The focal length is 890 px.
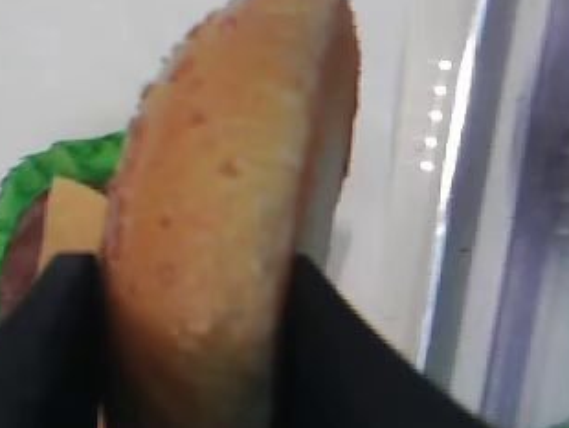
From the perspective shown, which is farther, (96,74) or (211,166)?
(96,74)

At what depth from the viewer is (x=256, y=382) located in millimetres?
101

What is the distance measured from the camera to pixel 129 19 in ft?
1.15

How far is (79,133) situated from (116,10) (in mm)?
54

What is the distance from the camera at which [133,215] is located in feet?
0.34

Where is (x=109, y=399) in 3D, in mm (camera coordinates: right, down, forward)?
(-22, 23, 113)

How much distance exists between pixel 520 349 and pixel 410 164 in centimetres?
7.2

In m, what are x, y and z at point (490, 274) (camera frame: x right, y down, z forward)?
(0.070, 0.020, 0.320)

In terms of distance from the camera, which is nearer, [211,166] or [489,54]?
[211,166]

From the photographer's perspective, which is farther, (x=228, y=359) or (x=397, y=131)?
(x=397, y=131)

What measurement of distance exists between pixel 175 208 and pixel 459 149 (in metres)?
0.22

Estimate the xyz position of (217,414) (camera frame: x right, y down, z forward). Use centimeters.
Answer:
(-0.7, 2.2, 10.1)

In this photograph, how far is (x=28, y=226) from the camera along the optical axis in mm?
325

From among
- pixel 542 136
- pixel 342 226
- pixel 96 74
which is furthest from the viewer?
pixel 96 74

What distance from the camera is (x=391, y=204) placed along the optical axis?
0.33 metres

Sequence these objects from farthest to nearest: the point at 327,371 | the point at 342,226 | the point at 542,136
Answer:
1. the point at 342,226
2. the point at 542,136
3. the point at 327,371

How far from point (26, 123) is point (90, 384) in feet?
0.94

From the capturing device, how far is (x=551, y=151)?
30.7 centimetres

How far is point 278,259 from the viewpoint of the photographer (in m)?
0.10

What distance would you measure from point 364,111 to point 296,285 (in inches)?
8.75

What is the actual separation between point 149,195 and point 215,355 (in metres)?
0.02

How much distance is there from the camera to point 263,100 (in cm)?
10.5

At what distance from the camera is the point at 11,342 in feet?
0.30
